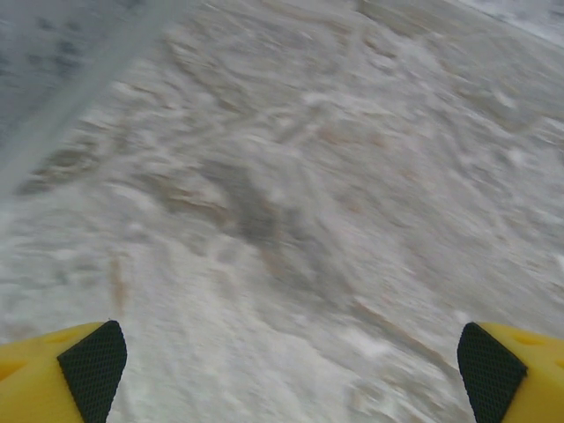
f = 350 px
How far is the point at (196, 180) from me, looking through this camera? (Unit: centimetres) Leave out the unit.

29.0

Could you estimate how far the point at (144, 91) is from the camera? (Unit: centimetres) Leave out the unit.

31.5

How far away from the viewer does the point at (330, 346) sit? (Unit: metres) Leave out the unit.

0.254

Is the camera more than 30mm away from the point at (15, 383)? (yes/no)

yes

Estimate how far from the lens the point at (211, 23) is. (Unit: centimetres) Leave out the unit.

35.3

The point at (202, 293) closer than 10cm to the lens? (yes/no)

no

